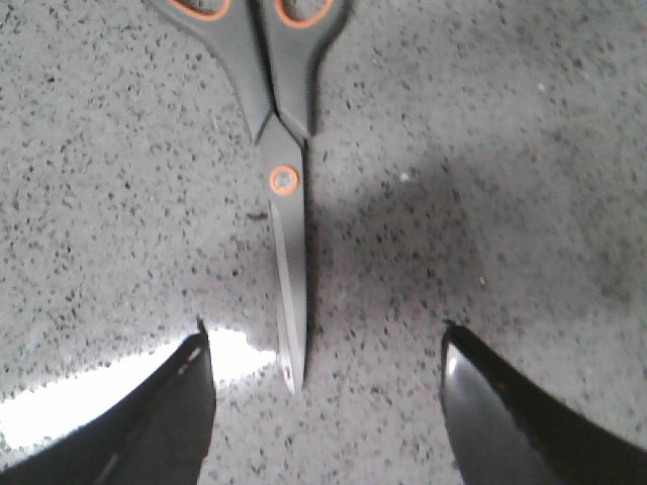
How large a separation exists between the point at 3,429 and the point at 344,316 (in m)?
0.139

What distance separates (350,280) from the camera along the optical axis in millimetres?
192

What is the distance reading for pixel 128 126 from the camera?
19.1cm

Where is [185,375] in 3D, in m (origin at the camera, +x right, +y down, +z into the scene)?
(-0.027, 0.028, 0.095)

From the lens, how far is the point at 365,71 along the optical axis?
191 millimetres

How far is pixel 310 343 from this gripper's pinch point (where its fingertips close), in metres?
0.076

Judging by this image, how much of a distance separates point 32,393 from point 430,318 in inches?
6.13

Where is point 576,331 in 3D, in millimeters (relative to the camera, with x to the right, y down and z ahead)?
(96, 38, 192)

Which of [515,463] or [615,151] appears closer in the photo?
[515,463]

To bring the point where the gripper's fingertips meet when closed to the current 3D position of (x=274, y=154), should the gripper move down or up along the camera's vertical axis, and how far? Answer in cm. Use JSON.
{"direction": "up", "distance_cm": 6.1}

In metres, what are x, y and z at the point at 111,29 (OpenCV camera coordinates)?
(-0.083, -0.077, 0.191)

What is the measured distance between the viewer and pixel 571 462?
6.6 cm

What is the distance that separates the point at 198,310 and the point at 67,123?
87 millimetres

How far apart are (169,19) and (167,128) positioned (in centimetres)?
4.0

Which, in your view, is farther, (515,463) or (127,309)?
(127,309)

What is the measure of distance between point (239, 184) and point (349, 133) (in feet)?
0.154

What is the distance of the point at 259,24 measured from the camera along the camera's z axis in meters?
0.184

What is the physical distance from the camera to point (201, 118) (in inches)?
7.53

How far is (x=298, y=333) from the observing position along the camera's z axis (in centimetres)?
18.8

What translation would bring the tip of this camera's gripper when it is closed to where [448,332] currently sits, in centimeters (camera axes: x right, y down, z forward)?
(2.7, -0.9, -0.4)

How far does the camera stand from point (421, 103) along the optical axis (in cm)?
19.1

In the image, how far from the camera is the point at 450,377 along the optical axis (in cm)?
11.0

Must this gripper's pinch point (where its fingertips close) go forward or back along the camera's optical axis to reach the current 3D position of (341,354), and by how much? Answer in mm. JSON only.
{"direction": "forward", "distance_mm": 75}

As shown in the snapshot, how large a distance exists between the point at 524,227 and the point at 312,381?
101 millimetres

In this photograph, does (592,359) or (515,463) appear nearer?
(515,463)
